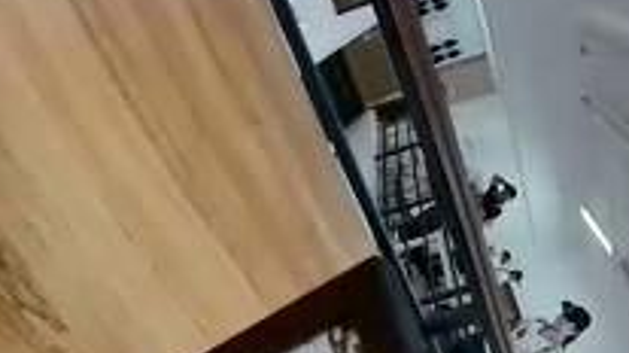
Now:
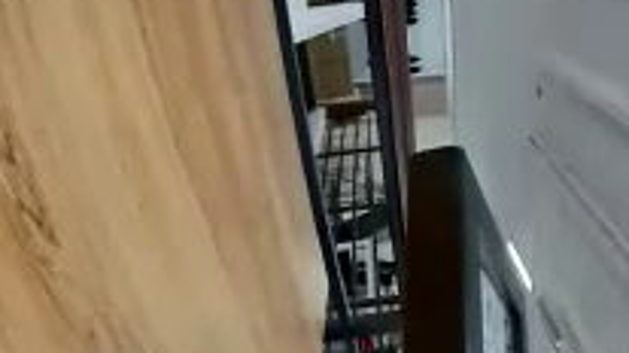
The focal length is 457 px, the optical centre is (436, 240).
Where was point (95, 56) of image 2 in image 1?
[74, 137]
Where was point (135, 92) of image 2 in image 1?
[128, 160]
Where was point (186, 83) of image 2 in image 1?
[188, 134]
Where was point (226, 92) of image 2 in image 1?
[238, 130]
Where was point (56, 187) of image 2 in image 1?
[55, 276]
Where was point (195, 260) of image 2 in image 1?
[232, 305]
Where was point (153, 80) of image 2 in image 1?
[147, 142]
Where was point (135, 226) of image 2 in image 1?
[153, 290]
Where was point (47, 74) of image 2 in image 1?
[22, 171]
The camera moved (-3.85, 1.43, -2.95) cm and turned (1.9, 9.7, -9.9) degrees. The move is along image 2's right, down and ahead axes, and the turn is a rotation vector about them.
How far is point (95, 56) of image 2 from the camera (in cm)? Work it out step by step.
Match in image 1: (74, 137)
Lens distortion: too large to triangulate
Estimated depth ≈ 22.2 cm
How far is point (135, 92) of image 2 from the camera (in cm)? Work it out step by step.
Match in image 1: (128, 160)
Lens distortion: too large to triangulate
Estimated depth ≈ 27.1 cm
